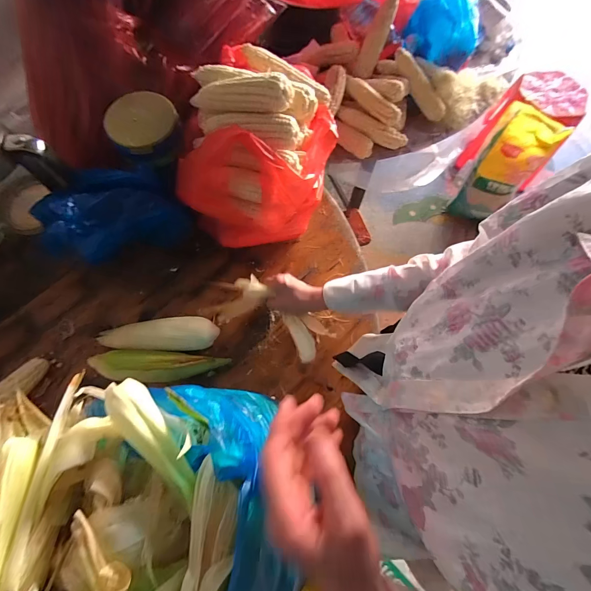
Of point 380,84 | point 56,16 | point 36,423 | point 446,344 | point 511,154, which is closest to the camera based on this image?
point 446,344

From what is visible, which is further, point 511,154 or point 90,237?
point 511,154

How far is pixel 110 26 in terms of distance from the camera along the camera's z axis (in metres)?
0.545

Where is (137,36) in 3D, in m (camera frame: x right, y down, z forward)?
(-0.308, -0.503, 0.608)

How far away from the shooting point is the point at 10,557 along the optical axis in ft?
0.916

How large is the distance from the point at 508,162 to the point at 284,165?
1299 millimetres

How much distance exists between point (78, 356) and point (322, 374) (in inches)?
18.20

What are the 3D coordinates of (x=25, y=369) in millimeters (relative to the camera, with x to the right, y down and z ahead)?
(-488, 133, 571)

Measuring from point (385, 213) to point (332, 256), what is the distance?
1.051 meters

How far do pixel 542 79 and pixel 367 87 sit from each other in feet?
3.793

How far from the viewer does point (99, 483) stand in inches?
11.70

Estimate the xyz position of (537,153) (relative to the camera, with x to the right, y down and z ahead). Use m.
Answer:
(0.982, -0.578, 1.312)

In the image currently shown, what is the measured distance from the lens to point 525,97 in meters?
1.363

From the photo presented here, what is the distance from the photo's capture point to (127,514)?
0.974 ft

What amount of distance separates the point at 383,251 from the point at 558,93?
0.955 meters

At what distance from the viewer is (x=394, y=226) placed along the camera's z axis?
5.264 feet

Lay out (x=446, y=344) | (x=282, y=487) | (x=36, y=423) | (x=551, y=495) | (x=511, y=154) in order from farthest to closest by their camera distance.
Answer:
(x=511, y=154) > (x=36, y=423) > (x=446, y=344) > (x=282, y=487) > (x=551, y=495)

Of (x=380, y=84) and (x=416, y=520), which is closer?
(x=416, y=520)

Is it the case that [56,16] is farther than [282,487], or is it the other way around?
[56,16]

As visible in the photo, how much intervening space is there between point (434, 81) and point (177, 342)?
89.3 centimetres

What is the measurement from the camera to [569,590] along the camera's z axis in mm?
168

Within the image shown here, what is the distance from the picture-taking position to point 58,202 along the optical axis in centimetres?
53.0

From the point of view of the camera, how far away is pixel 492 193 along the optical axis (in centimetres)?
144.4
